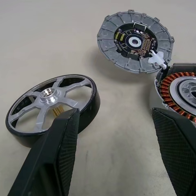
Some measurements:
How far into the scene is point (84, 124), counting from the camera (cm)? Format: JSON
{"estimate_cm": 12.9}
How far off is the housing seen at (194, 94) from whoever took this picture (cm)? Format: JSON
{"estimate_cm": 16.1}
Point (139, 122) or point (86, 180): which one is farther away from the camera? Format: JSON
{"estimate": "point (139, 122)"}
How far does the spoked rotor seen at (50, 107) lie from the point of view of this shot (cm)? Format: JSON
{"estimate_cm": 13.7}
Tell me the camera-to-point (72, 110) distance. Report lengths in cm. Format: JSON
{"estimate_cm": 10.2}
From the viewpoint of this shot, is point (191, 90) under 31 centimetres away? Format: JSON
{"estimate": true}
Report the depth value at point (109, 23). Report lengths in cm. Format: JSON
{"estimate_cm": 19.1}
